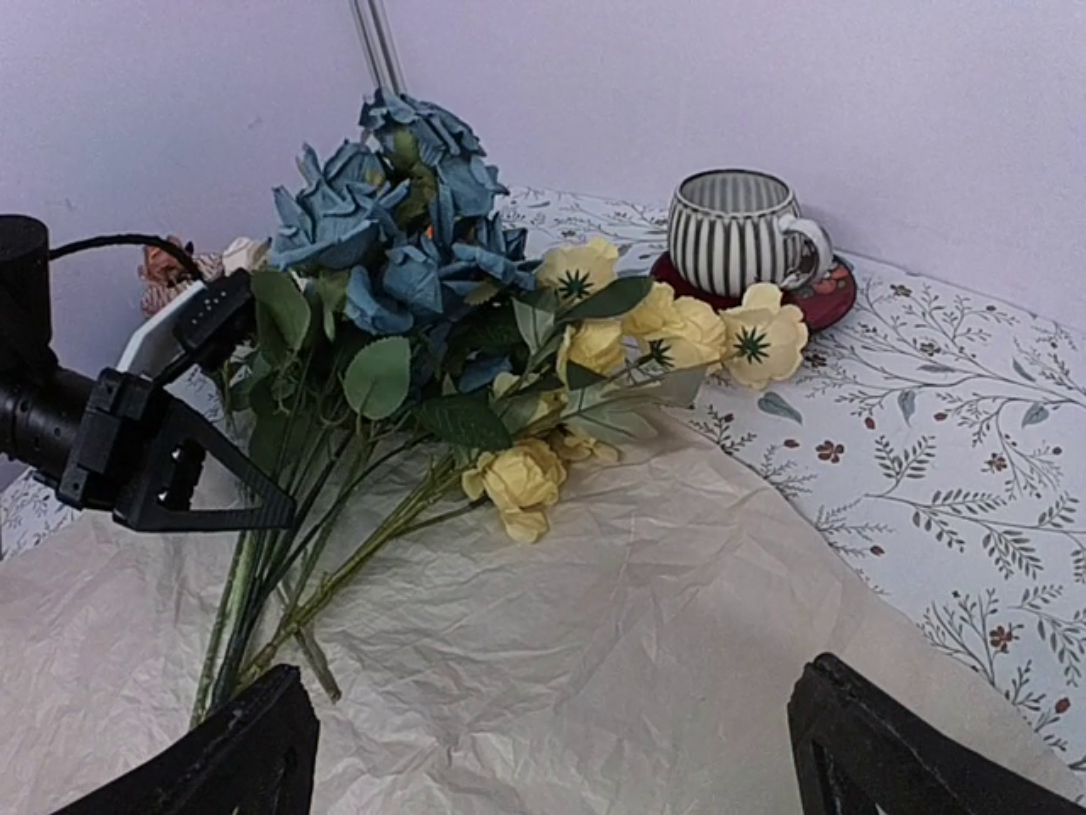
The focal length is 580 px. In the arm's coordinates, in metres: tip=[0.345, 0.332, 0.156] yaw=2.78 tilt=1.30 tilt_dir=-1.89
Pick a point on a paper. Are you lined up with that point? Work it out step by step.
Paper: pixel (608, 666)
Spot straight below the gripper: (620, 813)
Offset right in the picture ≈ 0.000 m
Offset up in the picture ≈ 0.066 m
Picture right, in the arm's axes = (cos(yaw), sin(yaw)) = (cos(2.78), sin(2.78)) = (-0.935, 0.354)
Picture up, in the arm's axes = (-sin(yaw), cos(yaw)) = (-0.354, -0.935)
Move = offset right · picture right + offset up · picture up = 0.000 · (-0.935, 0.354) + 0.066 · (-0.354, -0.935) = (-0.023, -0.062) m
Goal = tip + move = (0.345, 0.332) + (-0.023, -0.062) = (0.322, 0.270) m
Distance to move = √((-0.023)² + (-0.062)²) = 0.066 m
Lined up (within 0.02 m)? 0.066 ≥ 0.02, so no
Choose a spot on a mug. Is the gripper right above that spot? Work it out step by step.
Mug: pixel (737, 230)
Spot straight below the gripper: (620, 813)
Offset right in the picture ≈ 0.118 m
Offset up in the picture ≈ 0.304 m
Picture right, in the arm's axes = (cos(yaw), sin(yaw)) = (cos(2.78), sin(2.78)) = (-0.935, 0.354)
Picture up, in the arm's axes = (-sin(yaw), cos(yaw)) = (-0.354, -0.935)
Move = offset right · picture right + offset up · picture up = 0.118 · (-0.935, 0.354) + 0.304 · (-0.354, -0.935) = (-0.218, -0.242) m
Goal = tip + move = (0.345, 0.332) + (-0.218, -0.242) = (0.127, 0.090) m
Distance to move = √((-0.218)² + (-0.242)²) = 0.326 m
Lined up (within 0.02 m)? 0.326 ≥ 0.02, so no
